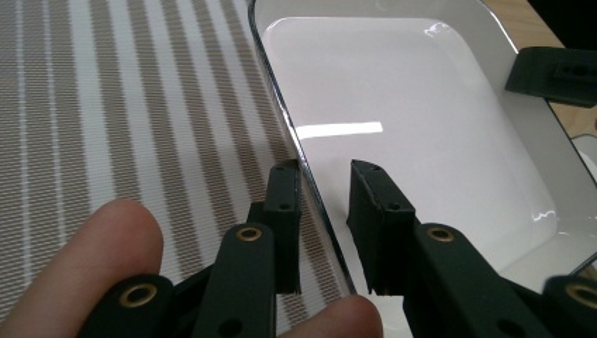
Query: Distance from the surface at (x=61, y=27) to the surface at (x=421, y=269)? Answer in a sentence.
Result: Taking depth into account, the surface at (x=421, y=269) and the surface at (x=61, y=27) are 23 centimetres apart.
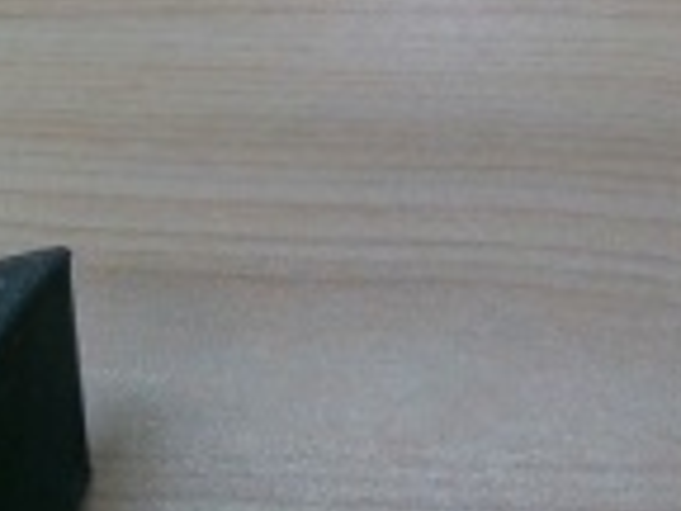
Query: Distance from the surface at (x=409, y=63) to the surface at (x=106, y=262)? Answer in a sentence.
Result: Taking depth into account, the surface at (x=106, y=262) and the surface at (x=409, y=63) are 4 centimetres apart.
